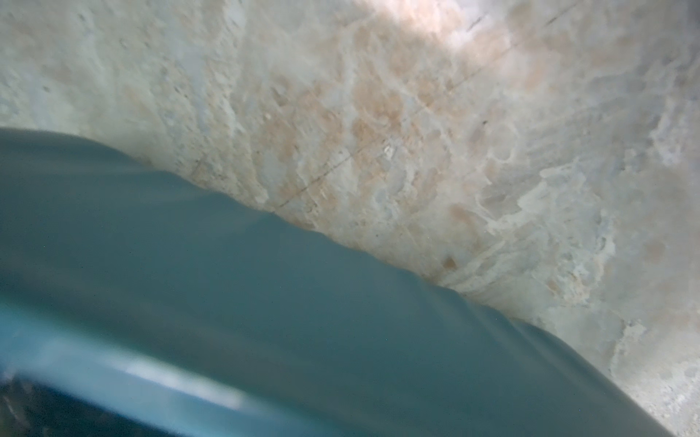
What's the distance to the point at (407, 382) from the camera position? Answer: It's about 65 mm away.
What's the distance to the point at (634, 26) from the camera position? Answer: It's about 69 mm away.
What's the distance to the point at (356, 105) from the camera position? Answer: It's about 74 mm away.
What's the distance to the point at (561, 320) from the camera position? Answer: It's about 95 mm away.
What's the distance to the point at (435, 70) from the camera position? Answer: It's about 72 mm away.
